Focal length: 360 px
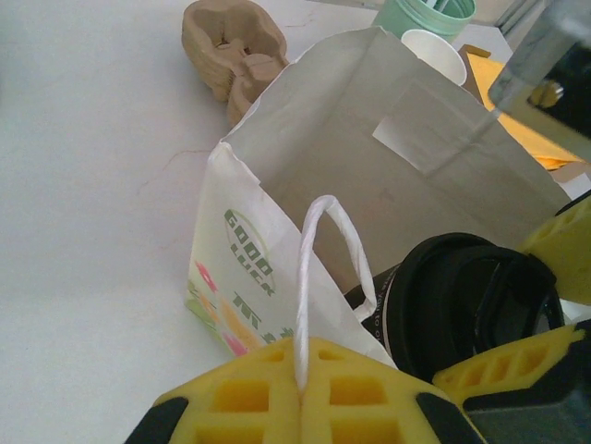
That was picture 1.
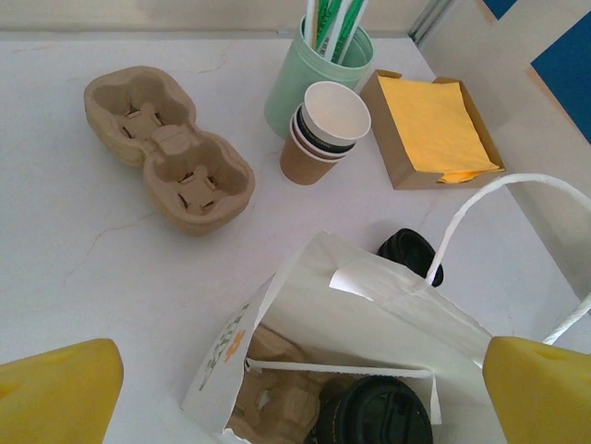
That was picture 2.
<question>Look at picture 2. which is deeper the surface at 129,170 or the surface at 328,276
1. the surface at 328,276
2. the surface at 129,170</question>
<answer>2.</answer>
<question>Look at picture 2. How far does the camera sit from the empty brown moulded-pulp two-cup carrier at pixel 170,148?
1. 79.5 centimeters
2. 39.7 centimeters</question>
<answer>2.</answer>
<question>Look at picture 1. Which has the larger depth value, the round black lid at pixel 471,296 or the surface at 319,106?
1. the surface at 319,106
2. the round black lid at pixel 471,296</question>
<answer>1.</answer>
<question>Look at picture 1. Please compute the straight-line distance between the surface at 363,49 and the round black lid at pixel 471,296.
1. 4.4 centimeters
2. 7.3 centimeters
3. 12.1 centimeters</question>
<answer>3.</answer>
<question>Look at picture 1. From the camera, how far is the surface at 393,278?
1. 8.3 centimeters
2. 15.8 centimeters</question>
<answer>2.</answer>
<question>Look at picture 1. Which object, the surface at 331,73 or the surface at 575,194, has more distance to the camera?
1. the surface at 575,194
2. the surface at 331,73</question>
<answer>1.</answer>
